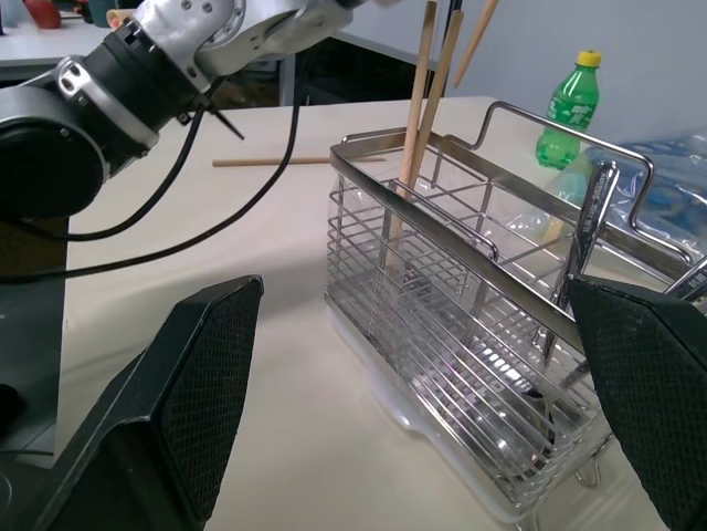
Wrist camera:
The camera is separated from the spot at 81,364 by 29.9 centimetres.
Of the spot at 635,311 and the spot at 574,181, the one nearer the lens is the spot at 635,311.
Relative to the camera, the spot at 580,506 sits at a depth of 24.6 centimetres.
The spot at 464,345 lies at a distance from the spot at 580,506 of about 12.0 centimetres.
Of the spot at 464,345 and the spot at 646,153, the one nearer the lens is the spot at 464,345.
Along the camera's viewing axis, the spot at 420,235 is 21.6 centimetres out.
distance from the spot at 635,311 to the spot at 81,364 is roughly 32.8 centimetres
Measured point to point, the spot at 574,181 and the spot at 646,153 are 13.2 centimetres apart.
